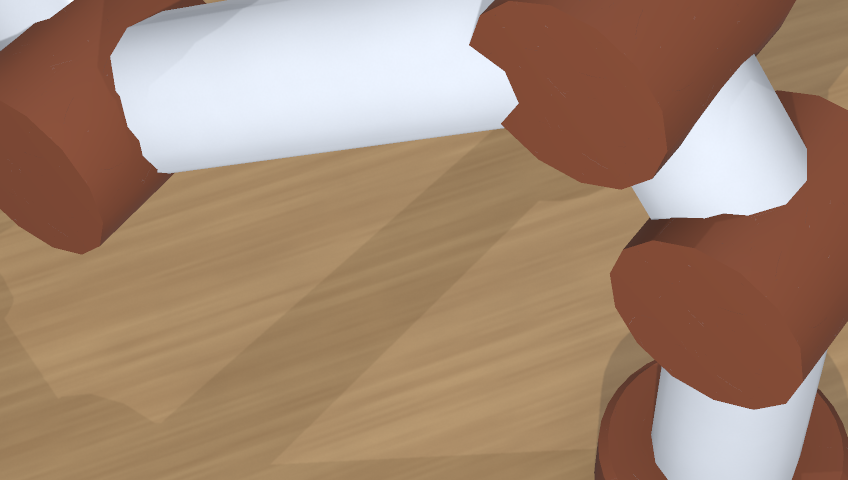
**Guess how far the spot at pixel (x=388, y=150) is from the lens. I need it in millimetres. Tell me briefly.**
1091 mm, roughly.

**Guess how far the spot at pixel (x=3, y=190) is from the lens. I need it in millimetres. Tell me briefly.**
881 mm, roughly.

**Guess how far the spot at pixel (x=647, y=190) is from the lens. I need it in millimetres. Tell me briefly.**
801 mm, roughly.

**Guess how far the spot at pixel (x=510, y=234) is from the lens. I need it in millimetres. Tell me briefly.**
1058 mm, roughly.

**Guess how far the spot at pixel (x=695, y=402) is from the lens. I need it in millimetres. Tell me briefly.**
875 mm, roughly.

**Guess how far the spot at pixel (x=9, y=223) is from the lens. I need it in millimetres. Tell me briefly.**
1062 mm, roughly.

